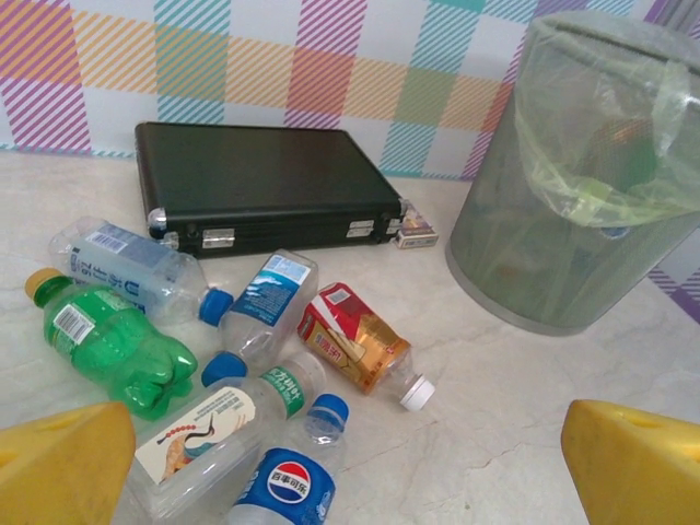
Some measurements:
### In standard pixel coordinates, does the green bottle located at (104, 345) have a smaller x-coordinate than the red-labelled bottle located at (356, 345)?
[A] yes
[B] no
A

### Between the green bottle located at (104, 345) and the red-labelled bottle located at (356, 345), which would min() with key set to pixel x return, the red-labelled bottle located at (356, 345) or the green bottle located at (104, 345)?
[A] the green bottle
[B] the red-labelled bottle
A

